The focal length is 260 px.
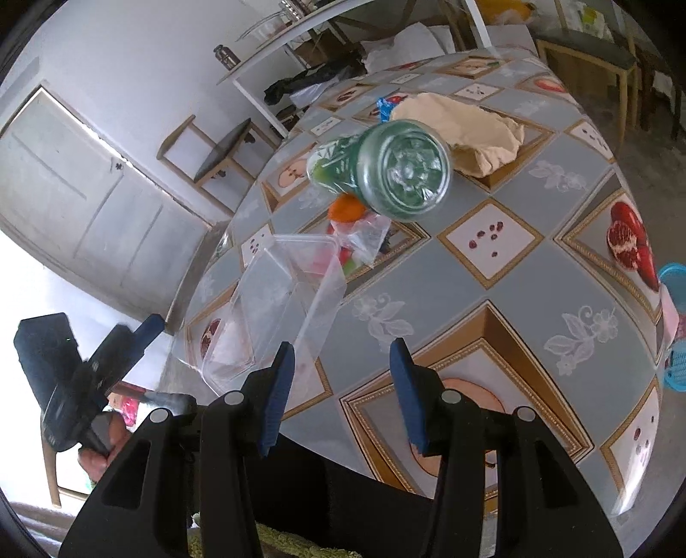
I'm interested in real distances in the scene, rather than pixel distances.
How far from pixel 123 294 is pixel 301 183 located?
5.467 feet

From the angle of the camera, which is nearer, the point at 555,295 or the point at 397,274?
the point at 555,295

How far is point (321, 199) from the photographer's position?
1.083 ft

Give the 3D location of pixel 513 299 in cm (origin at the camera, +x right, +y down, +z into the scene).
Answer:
(12.2, 1.1, 15.6)

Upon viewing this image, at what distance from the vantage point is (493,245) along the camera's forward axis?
0.182m

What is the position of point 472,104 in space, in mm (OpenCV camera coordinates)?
(188, -254, 276)

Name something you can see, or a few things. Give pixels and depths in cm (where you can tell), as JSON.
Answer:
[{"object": "blue basket", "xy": [675, 377]}, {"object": "wooden chair", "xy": [218, 154], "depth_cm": 124.6}, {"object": "table", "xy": [493, 274], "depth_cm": 17.3}]

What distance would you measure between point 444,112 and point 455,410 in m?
0.308

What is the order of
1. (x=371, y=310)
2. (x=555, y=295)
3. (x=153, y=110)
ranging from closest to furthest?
(x=555, y=295) < (x=371, y=310) < (x=153, y=110)

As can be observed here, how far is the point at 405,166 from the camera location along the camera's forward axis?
15.0cm

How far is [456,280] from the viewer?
0.188 metres

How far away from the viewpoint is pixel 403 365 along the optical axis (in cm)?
9.7

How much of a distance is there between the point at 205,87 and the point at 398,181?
1937mm

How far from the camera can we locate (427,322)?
18.5 cm

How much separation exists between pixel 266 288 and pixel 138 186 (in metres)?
1.744

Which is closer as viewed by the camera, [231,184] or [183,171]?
[183,171]

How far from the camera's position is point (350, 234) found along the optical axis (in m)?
0.247

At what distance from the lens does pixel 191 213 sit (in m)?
1.662
